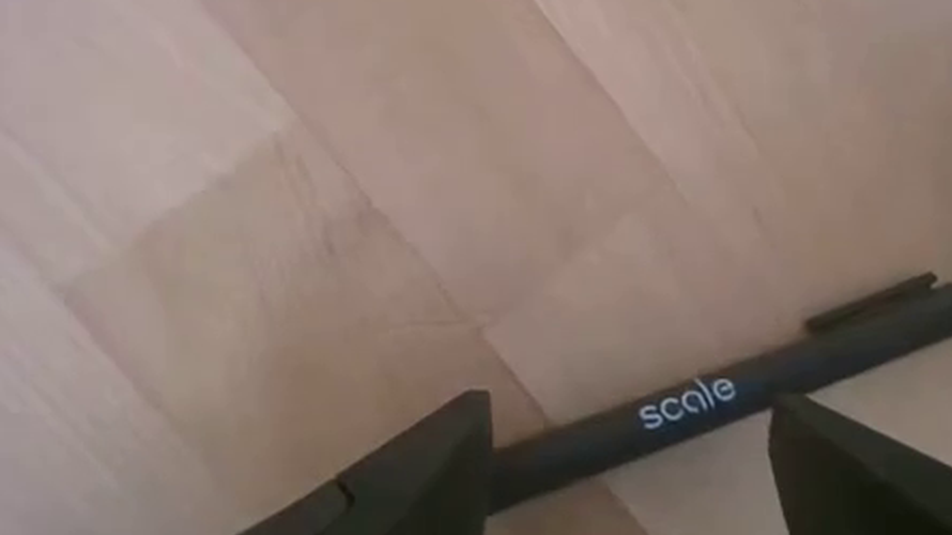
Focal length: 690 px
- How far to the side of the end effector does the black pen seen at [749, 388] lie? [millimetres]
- Right: 20 millimetres.
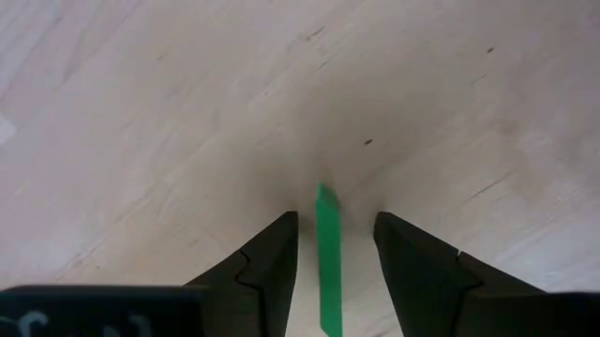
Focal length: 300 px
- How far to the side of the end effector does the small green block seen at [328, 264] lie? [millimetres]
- Left: 1 millimetre.
